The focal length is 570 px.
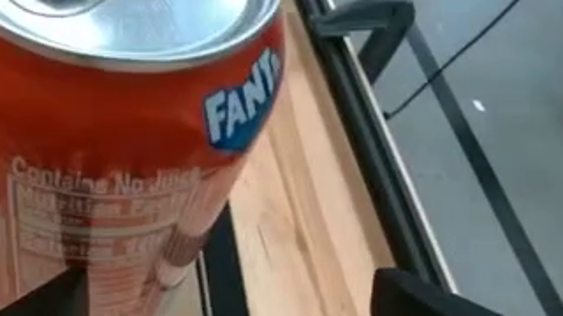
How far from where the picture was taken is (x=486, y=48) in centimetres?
217.1

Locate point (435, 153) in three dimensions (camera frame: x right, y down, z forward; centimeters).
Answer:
(43.8, -1.0, 176.4)

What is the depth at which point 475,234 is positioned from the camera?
1636mm

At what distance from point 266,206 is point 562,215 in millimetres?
1624

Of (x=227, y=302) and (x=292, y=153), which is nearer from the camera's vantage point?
(x=227, y=302)

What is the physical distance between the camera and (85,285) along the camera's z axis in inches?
3.78

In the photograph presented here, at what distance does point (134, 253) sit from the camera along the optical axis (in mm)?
106

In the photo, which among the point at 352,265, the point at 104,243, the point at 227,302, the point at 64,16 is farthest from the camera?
the point at 352,265

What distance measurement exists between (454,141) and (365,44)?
1334 millimetres

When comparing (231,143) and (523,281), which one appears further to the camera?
(523,281)

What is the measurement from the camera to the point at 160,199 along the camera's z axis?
9.3 cm

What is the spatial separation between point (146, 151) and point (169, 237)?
0.029 meters

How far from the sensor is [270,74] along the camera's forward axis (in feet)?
0.314

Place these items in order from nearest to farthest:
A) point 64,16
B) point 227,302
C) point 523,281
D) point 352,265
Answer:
point 64,16 < point 227,302 < point 352,265 < point 523,281

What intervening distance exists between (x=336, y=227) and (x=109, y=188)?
0.337 m

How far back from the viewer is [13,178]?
0.084 metres

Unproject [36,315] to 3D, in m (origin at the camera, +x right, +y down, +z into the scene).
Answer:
(-0.035, 0.023, 0.076)

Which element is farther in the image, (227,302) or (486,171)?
(486,171)

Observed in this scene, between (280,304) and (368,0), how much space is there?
28.1 centimetres

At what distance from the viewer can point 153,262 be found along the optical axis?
11.4cm

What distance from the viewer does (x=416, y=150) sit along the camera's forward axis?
1.748 metres

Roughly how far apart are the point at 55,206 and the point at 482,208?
1.723m

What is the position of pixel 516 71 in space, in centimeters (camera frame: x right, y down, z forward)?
(79.7, -29.7, 215.0)
